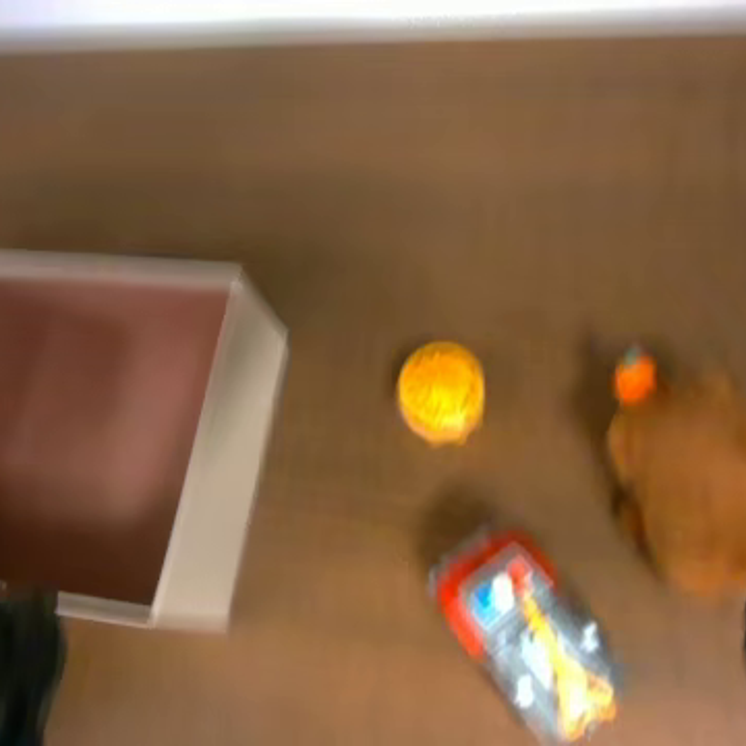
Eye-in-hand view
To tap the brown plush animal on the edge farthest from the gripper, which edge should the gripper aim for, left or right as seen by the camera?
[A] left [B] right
B
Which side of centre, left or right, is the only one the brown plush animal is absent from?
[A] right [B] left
B
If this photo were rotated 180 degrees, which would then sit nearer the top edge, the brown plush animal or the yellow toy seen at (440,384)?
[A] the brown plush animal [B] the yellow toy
A
